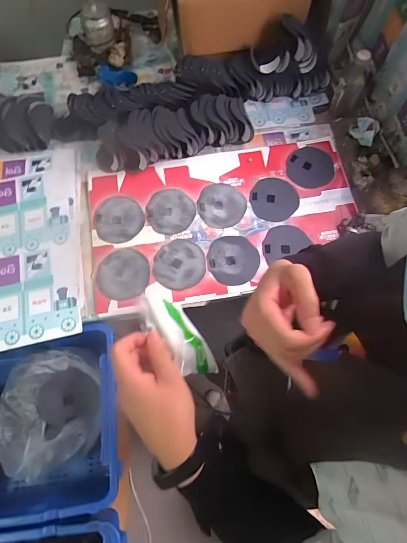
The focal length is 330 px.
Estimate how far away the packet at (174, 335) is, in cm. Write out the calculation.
Edge pixels: (143, 295), (208, 373)
Actual size: about 13.9 cm
Size in the image = sqrt((208 - 143)^2 + (373 - 295)^2) = 102 px
Depth = focal length * actual size / size in the image = 330 * 13.9 / 102 = 45.0 cm
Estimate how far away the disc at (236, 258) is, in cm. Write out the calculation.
Edge pixels: (207, 261), (260, 261)
Actual size: about 15.1 cm
Size in the image = 260 - 207 = 53 px
Depth = focal length * actual size / size in the image = 330 * 15.1 / 53 = 94.0 cm
